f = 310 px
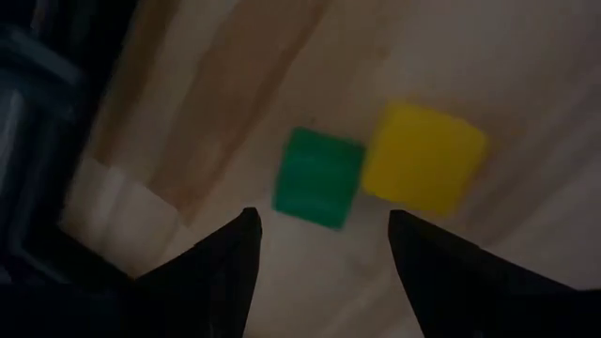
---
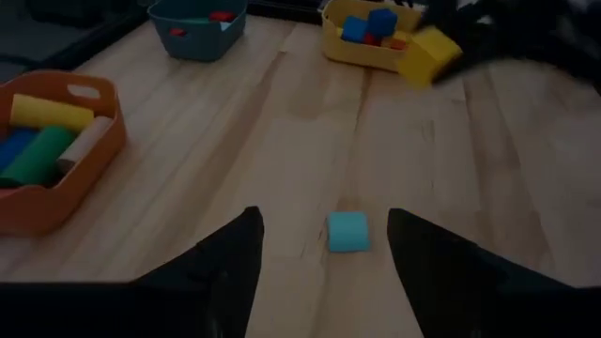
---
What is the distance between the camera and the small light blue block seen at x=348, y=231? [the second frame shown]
roughly 24.2 cm
